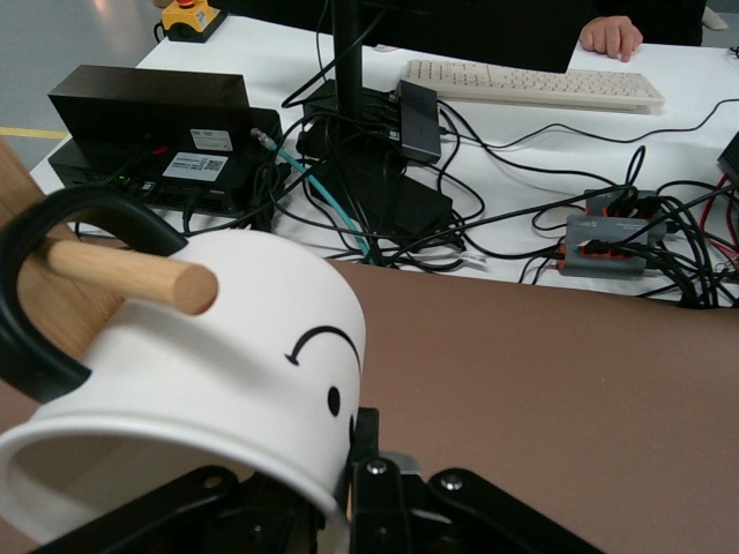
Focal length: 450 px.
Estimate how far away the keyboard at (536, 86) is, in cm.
76.4
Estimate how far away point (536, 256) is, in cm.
53.4
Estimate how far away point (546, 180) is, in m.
0.645
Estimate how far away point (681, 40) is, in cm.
98.9
